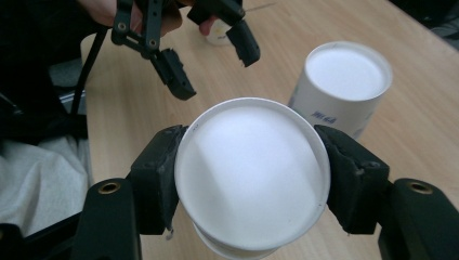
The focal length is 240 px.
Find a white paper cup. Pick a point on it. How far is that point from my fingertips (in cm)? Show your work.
Where the fingertips would meet: pixel (247, 143), depth ≈ 11.2 cm
White paper cup: pixel (344, 80), depth ≈ 15.4 cm
Forward = object depth − fingertip depth = 15.4 − 11.2 = 4.2 cm
Right of the fingertips ≈ 6.7 cm
Down from the fingertips ≈ -3.9 cm
Distance = √(forward² + right² + down²) = √(4.2² + 6.7² + (-3.9)²) = 8.8 cm
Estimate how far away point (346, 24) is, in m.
0.44
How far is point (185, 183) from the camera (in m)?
0.08
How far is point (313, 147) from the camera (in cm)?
8.5
